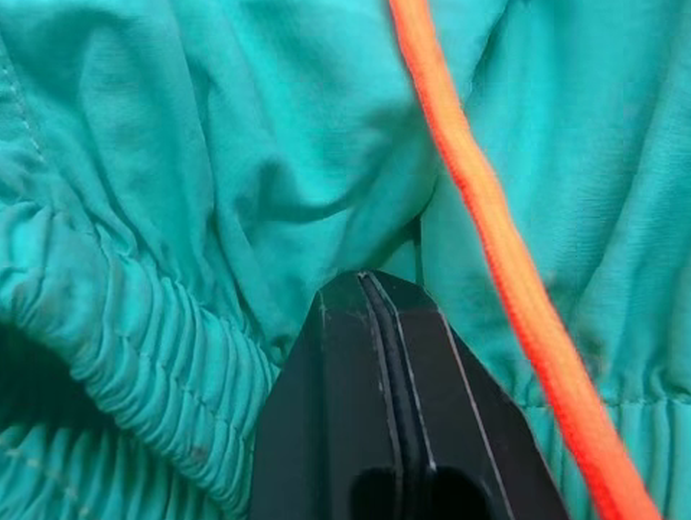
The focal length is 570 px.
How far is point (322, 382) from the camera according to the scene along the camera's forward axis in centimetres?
6.5

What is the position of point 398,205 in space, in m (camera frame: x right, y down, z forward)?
(0.009, -0.009, 0.096)

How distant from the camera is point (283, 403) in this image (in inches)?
2.59

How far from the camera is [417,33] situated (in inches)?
3.25

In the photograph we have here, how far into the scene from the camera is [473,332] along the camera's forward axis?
0.09 metres

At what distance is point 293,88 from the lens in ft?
0.29

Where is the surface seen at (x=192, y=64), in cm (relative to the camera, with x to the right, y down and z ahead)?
(-2.4, -3.0, 8.5)

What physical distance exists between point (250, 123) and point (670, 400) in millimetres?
74

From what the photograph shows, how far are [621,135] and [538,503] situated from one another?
5.8 cm

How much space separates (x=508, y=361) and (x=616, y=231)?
0.03m

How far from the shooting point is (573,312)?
0.09 metres

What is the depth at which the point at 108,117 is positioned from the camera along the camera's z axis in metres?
0.08

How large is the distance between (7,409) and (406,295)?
0.05 m

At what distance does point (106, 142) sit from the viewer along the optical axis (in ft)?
0.27

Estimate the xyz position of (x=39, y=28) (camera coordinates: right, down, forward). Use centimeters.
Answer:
(-4.3, -3.3, 7.6)

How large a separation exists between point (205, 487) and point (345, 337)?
2.7cm

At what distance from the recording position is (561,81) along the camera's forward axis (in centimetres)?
9.4
